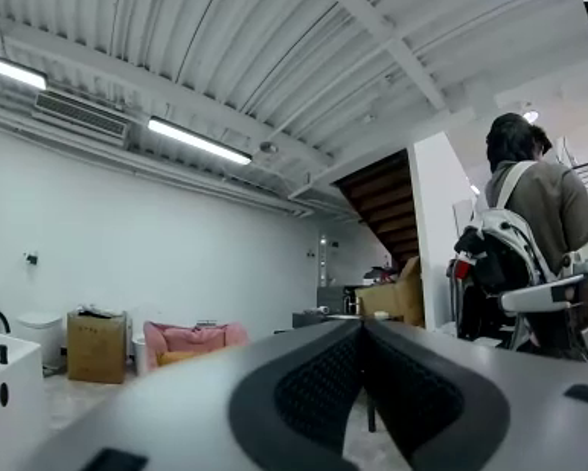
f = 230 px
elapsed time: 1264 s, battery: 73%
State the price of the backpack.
Can't tell from the photo
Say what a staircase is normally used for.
It is used for walking up or down between floors.
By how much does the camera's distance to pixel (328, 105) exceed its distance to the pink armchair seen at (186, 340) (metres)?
It's 0.84 meters farther away.
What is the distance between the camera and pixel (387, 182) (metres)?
Pixel (387, 182) sits about 2.93 meters away.
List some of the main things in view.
Pink armchair, cardboard boxes, staircase, ceiling lights, person with backpack
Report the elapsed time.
1264 s
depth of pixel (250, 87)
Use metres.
Approximately 2.04 meters.
